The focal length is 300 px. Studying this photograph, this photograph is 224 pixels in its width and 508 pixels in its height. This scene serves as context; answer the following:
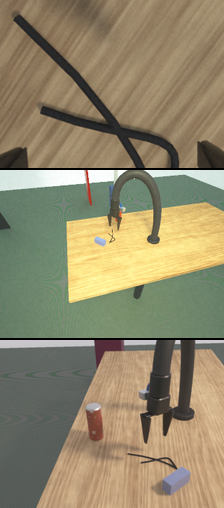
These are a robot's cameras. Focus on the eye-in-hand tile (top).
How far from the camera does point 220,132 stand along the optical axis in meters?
0.194

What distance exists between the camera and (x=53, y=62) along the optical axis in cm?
19.5

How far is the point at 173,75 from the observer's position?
0.621 ft

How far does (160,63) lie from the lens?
188mm

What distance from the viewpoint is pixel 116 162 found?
20.6cm

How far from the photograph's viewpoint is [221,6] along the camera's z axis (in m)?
0.177

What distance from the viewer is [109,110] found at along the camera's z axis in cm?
19.9

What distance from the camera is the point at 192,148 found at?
19.8cm
